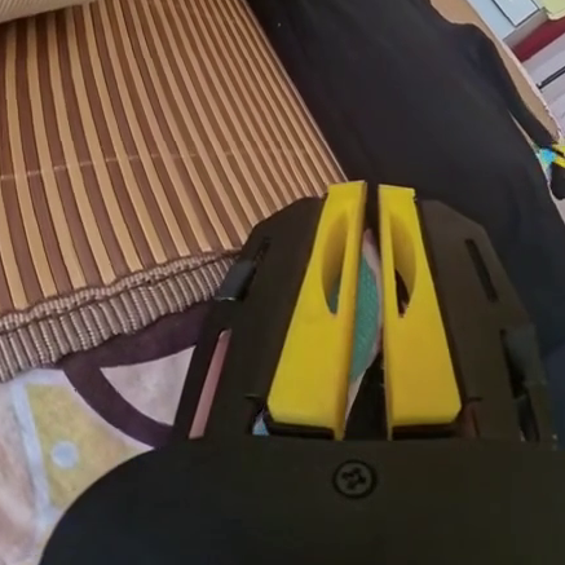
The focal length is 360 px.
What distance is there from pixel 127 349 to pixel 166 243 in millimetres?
39

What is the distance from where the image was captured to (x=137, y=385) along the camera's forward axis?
11.6 cm

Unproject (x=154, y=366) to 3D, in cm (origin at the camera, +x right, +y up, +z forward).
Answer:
(-4.2, -2.8, 11.9)

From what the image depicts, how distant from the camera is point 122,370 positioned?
113mm

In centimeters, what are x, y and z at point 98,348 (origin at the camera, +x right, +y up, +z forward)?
(-5.6, -2.2, 10.8)

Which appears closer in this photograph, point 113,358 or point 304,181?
point 113,358

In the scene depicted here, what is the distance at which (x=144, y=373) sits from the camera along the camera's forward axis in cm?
11.7

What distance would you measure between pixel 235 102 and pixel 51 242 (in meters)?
0.120

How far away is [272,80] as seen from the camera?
20.3 cm

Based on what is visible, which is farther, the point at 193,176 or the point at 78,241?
the point at 193,176

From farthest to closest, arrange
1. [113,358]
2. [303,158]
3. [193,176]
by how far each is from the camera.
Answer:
1. [303,158]
2. [193,176]
3. [113,358]

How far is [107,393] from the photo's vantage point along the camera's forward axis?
109 mm

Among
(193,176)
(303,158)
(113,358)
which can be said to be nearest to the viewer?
(113,358)

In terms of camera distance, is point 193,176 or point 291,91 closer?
point 193,176

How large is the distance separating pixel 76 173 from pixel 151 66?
73mm

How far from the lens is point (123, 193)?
12.6 centimetres

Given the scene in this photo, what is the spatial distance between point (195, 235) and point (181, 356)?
0.142 feet

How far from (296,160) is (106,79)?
0.103 meters

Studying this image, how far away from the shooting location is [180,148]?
0.481 ft

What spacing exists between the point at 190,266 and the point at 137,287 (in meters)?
0.021

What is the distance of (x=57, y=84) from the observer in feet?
0.399

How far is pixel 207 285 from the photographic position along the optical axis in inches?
5.22

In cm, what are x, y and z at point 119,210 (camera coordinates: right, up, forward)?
(-5.8, 2.2, 12.3)
